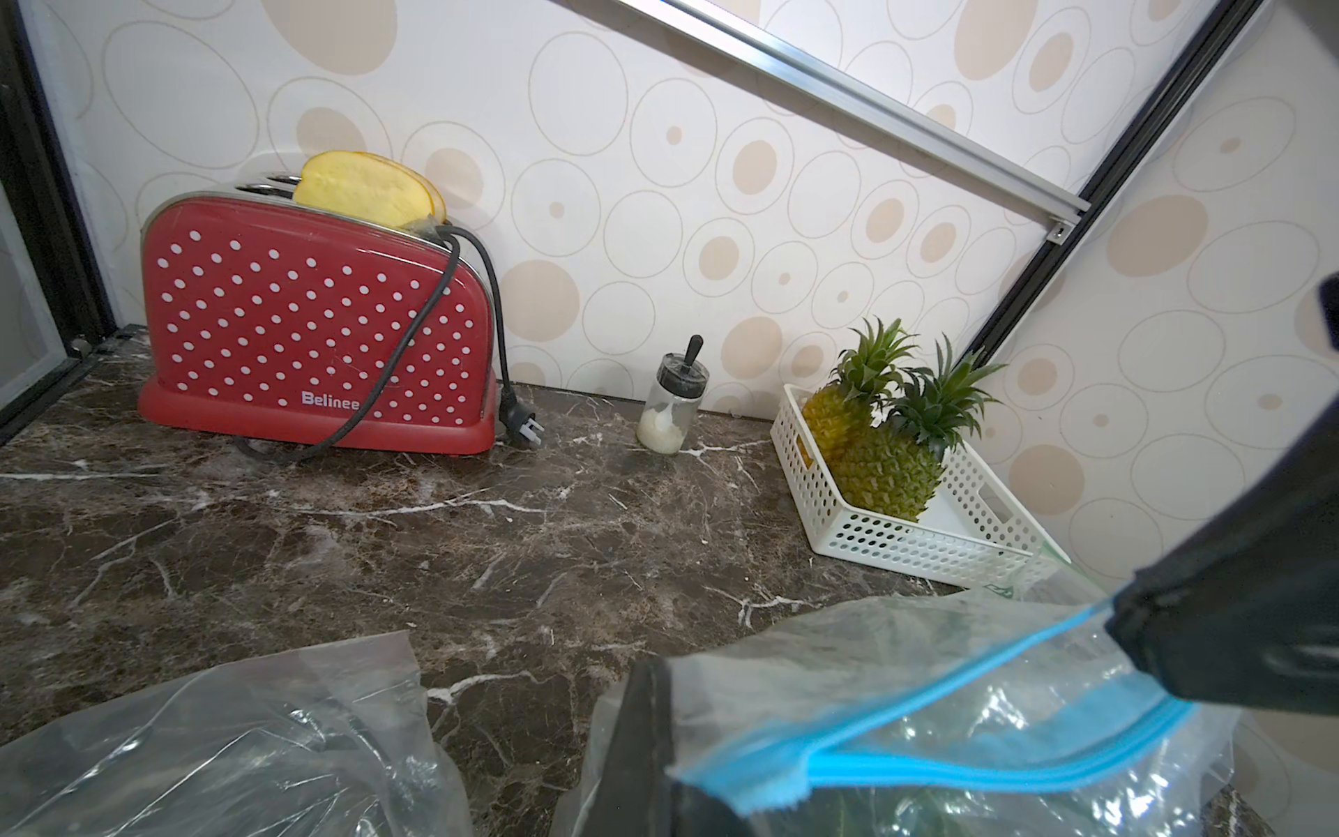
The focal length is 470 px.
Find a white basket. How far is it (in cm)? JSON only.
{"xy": [978, 542], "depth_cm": 54.7}
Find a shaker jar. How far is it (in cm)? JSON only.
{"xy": [681, 376], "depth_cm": 55.5}
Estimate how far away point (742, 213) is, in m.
0.619
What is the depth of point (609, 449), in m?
0.584
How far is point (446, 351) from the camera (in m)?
0.425
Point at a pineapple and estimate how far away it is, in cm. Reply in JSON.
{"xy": [890, 469], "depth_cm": 54.3}
